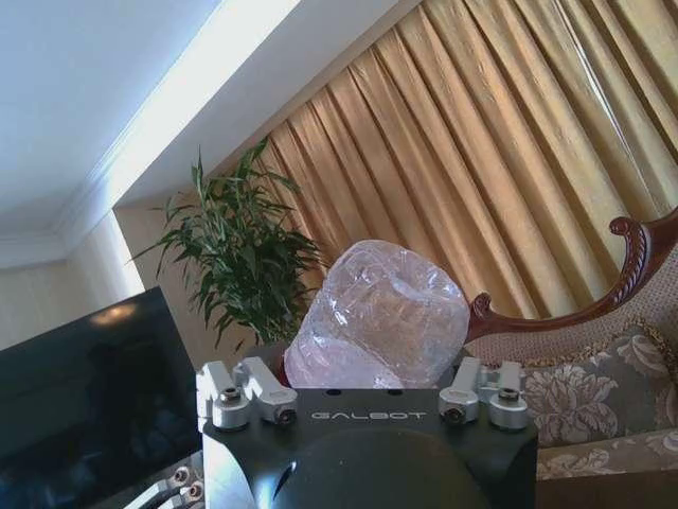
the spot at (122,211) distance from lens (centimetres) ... 269
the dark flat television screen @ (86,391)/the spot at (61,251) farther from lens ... spot at (61,251)
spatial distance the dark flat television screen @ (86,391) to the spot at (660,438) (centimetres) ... 237
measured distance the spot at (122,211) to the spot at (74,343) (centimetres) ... 93
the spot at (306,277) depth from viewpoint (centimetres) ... 284
